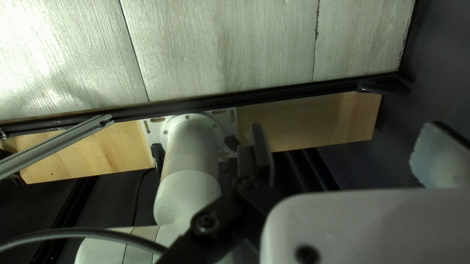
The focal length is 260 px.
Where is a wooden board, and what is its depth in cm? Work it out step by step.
Position in the image: (311, 122)
Edges: (238, 131), (377, 113)
Size in pixels = sqrt((377 - 238)^2 + (131 - 113)^2) = 140 px
Actual size ≈ 28.7 cm
Distance from the camera = focal length * actual size / size in pixels = 260 * 28.7 / 140 = 53.3 cm
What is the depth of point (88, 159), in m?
0.550
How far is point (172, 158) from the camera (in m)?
0.416
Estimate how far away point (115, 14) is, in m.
0.403
